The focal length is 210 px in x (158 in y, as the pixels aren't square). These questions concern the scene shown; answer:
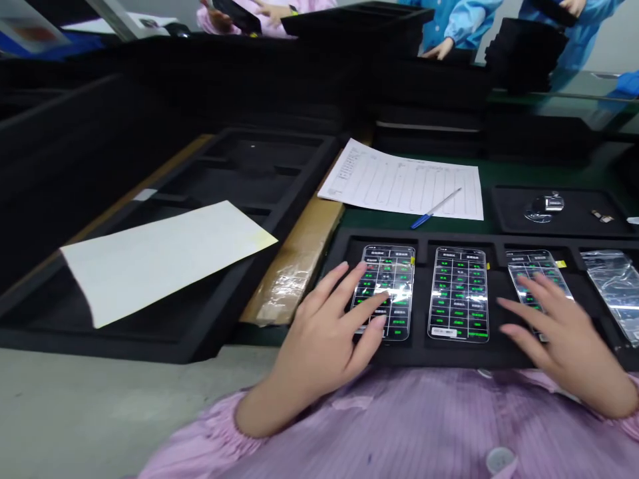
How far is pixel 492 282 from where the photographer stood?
8.89 inches

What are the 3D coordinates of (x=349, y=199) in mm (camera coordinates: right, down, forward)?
(49, -94, 388)

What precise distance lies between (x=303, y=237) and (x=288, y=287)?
0.324 ft

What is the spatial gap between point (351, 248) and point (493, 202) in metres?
0.276

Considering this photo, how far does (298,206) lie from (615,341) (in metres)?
0.491

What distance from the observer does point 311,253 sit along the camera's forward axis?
0.345 meters

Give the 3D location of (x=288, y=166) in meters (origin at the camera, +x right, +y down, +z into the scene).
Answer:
(-0.047, -0.167, 0.424)

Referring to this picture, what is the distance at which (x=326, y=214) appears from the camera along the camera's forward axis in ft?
1.252

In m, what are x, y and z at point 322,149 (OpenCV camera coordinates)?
(0.007, -0.225, 0.436)

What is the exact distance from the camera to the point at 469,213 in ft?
1.030

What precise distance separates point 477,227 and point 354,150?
12.86 inches

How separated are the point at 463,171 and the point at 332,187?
0.929 ft

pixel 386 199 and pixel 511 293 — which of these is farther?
pixel 386 199

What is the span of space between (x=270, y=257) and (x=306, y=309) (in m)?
0.143

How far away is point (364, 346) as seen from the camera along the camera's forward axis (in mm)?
189

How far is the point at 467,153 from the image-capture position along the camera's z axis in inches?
15.46

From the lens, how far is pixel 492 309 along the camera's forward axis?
0.210 m

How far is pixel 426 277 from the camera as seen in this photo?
0.264m

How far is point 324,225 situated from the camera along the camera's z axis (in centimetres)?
36.9
